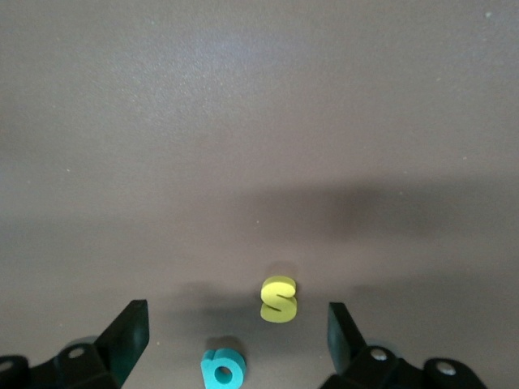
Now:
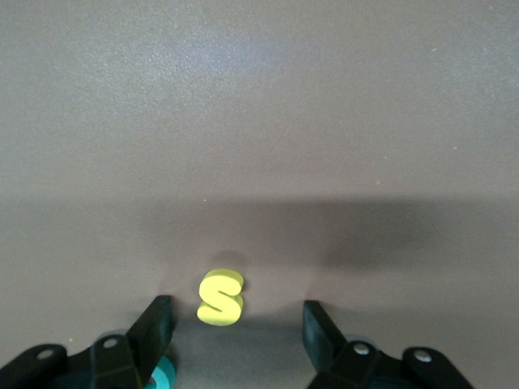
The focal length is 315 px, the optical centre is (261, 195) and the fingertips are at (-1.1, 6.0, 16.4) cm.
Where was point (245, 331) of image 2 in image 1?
[301, 325]
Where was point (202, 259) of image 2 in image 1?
[259, 269]
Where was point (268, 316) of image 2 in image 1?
[318, 312]
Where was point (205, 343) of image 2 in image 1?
[268, 337]
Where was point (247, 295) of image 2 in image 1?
[300, 295]
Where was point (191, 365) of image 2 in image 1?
[258, 357]
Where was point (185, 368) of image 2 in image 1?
[253, 359]
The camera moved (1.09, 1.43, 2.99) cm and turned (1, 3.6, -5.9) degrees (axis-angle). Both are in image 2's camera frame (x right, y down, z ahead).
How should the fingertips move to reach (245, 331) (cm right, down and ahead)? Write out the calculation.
Match in image 1: (301, 325)
Lens distortion: small
With the camera's turn undone = (301, 325) rotated by (-1, -3.6, 5.9) degrees = (267, 333)
Parallax in x = 267 − 245 = 22 px
Pixels from centre = 267 − 261 = 6 px
Depth = (focal length × move right − pixels from centre × move ahead) / parallax = (315 × 1.09 − 6 × 2.99) / 22 = (343.35 − 17.94) / 22 = 325.41 / 22 = 14.8 cm
Right of the camera = (x − centre x) × depth / focal length = (245 − 261) × 14.8 / 315 = -0.8 cm
Down from the camera = (y − centre y) × depth / focal length = (331 − 195) × 14.8 / 315 = 6.4 cm
From the fingertips = (right, down, depth) − fingertips = (-0.8, 6.4, 14.8) − (-1.1, 6.0, 16.4) = (0.3, 0.4, -1.6) cm
Is that point where the fingertips would close? yes
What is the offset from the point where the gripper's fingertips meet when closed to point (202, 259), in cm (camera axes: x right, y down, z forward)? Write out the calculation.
Match in image 1: (259, 269)
Lens distortion: small
With the camera's turn undone = (259, 269) rotated by (-1, -3.6, 5.9) degrees = (231, 273)
Parallax in x = 231 − 202 = 29 px
Pixels from centre = 231 − 261 = -30 px
Depth = (focal length × move right − pixels from centre × move ahead) / parallax = (315 × 1.09 − (-30) × 2.99) / 29 = (343.35 − (-89.7)) / 29 = 433.05 / 29 = 14.9 cm
Right of the camera = (x − centre x) × depth / focal length = (202 − 261) × 14.9 / 315 = -2.8 cm
Down from the camera = (y − centre y) × depth / focal length = (259 − 195) × 14.9 / 315 = 3.0 cm
From the fingertips = (right, down, depth) − fingertips = (-2.8, 3.0, 14.9) − (-1.1, 6.0, 16.4) = (-1.7, -3.0, -1.5) cm
Is that point where the fingertips would close? no
